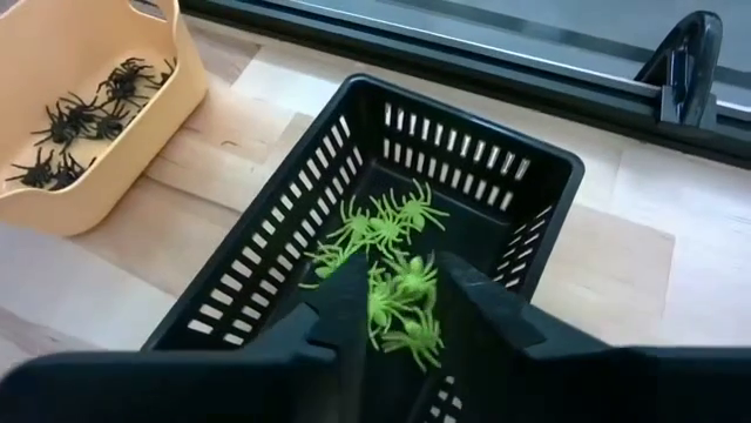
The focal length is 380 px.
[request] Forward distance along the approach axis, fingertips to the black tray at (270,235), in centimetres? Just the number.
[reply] 5.8
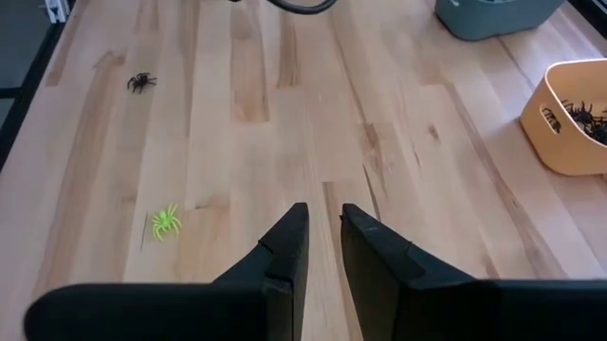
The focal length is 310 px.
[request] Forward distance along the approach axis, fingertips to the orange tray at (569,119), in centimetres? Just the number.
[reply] 16.4
